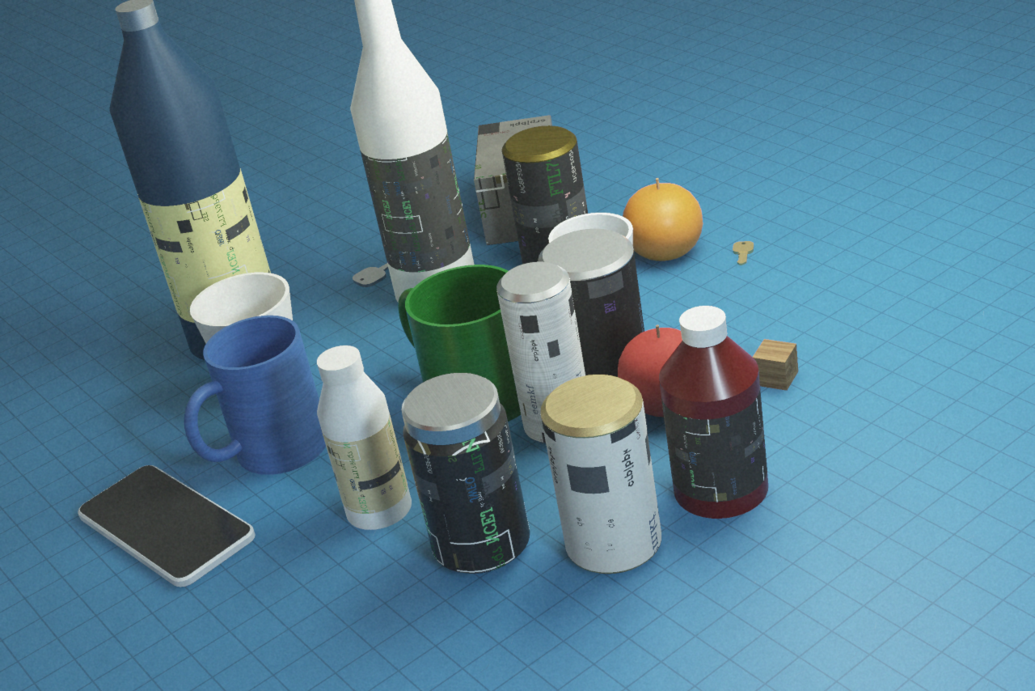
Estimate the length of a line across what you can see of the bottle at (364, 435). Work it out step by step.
Real size ≈ 4.8 cm
Edge pixels: (326, 446), (392, 428)
Size in pixels = √((392 − 326)² + (446 − 428)²) = 68 px
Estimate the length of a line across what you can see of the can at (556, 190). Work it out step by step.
Real size ≈ 6.5 cm
Edge pixels: (510, 199), (583, 185)
Size in pixels = √((583 − 510)² + (199 − 185)²) = 74 px
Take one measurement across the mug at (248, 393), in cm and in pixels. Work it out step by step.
Real size ≈ 11.9 cm
Edge pixels: (238, 321), (260, 473)
Size in pixels = √((260 − 238)² + (473 − 321)²) = 154 px
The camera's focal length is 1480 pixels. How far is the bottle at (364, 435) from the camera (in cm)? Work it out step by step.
Depth = focal length × real size / size in pixels = 1480 × 4.8 / 68 = 104.5 cm
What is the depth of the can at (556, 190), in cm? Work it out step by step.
Depth = focal length × real size / size in pixels = 1480 × 6.5 / 74 = 130.0 cm
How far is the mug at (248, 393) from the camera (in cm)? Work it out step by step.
Depth = focal length × real size / size in pixels = 1480 × 11.9 / 154 = 114.4 cm
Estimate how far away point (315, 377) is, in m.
1.249
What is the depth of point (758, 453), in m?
1.002
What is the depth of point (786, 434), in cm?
108.1
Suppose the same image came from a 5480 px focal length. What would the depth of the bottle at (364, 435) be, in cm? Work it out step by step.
Depth = focal length × real size / size in pixels = 5480 × 4.8 / 68 = 386.8 cm
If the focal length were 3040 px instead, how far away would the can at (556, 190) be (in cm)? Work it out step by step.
Depth = focal length × real size / size in pixels = 3040 × 6.5 / 74 = 267.0 cm
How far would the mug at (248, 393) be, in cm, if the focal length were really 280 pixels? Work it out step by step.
Depth = focal length × real size / size in pixels = 280 × 11.9 / 154 = 21.6 cm
